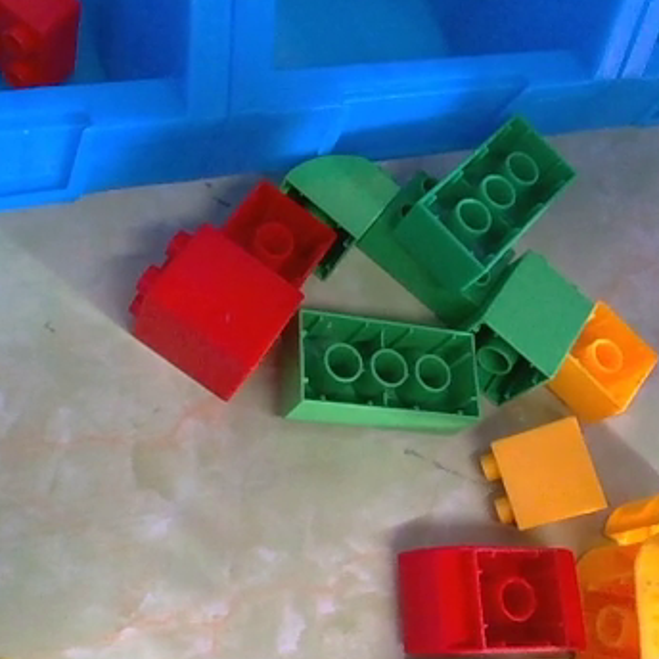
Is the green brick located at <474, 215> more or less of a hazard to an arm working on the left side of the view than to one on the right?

less

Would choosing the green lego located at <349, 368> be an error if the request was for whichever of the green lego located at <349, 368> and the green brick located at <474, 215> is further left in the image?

no

